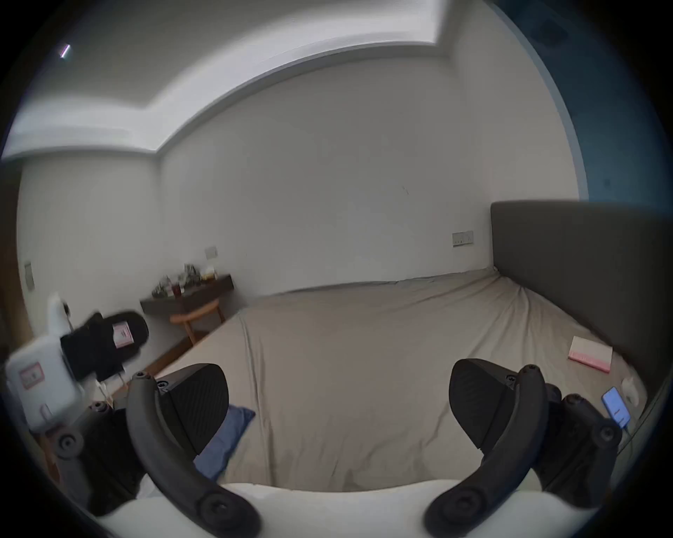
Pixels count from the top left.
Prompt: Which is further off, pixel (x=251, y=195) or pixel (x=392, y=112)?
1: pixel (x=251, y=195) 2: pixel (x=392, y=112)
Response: 1

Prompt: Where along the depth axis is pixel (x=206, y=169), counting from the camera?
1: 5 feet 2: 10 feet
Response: 1

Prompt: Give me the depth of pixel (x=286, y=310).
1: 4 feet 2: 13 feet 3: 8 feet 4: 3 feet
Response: 1

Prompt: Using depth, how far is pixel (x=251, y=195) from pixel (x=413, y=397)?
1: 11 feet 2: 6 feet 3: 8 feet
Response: 2

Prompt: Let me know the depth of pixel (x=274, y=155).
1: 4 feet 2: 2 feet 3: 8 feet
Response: 1

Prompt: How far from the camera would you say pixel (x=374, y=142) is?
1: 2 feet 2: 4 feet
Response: 2

